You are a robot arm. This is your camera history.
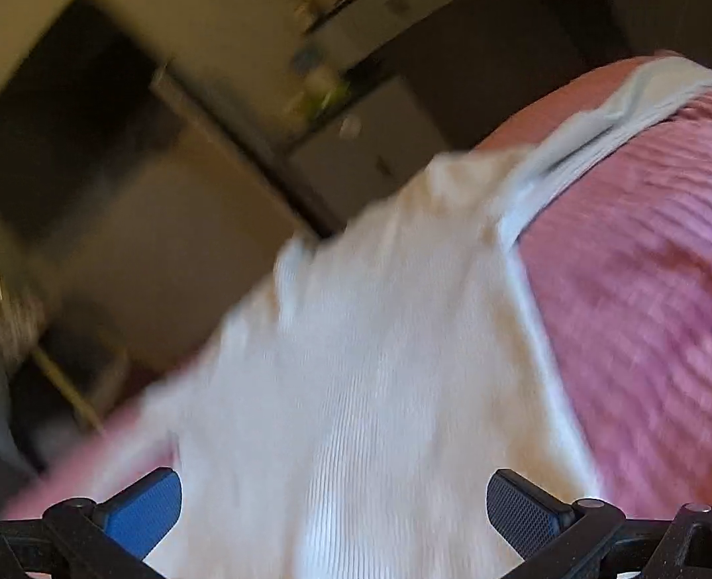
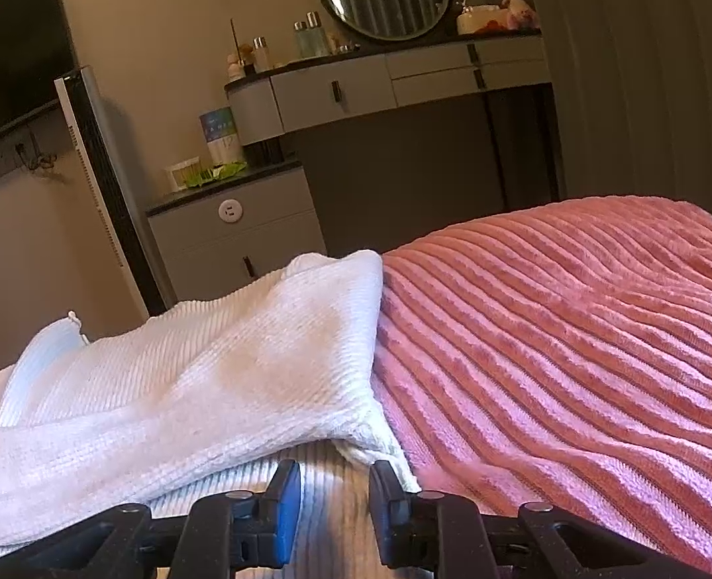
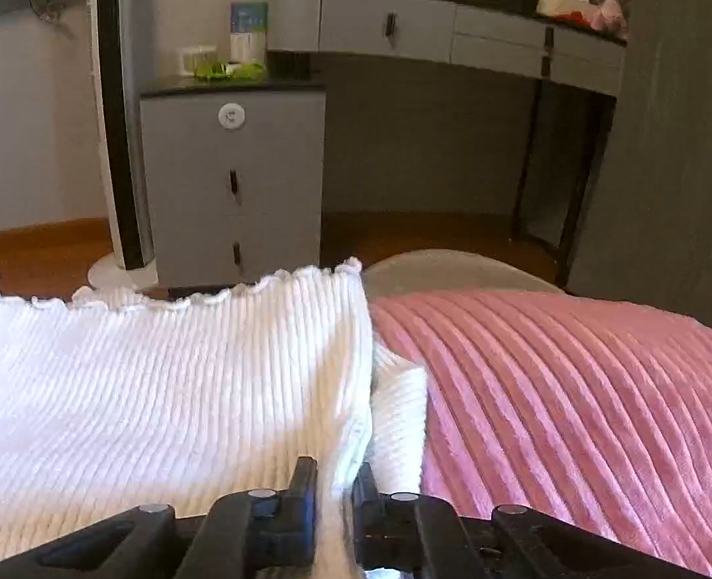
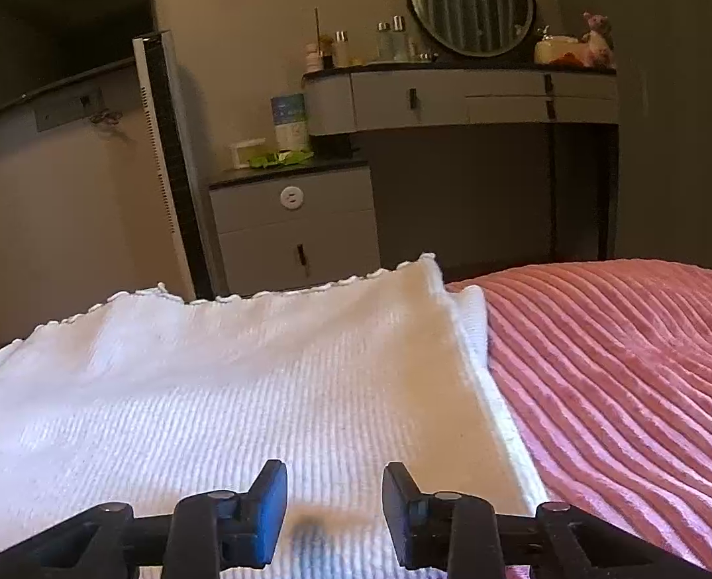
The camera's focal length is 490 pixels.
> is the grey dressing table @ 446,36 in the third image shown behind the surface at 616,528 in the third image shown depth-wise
Yes.
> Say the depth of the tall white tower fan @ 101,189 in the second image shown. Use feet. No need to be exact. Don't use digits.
Four feet.
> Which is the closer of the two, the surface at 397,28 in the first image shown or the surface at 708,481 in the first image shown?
The surface at 708,481 in the first image shown.
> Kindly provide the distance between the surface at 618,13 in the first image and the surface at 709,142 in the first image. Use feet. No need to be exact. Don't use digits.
Four feet.
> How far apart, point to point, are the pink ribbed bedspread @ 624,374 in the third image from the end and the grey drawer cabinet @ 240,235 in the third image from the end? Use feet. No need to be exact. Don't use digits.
Four feet.
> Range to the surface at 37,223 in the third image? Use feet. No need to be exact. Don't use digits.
Five feet.
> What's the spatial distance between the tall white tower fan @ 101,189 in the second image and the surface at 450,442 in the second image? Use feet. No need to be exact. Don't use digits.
Four feet.
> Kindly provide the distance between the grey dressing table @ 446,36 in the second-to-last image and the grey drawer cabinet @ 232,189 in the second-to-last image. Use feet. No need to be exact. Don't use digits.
Two feet.
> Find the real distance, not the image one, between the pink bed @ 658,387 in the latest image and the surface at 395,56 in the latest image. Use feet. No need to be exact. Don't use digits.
Four feet.
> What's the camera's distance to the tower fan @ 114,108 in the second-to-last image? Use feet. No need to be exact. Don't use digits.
Three feet.
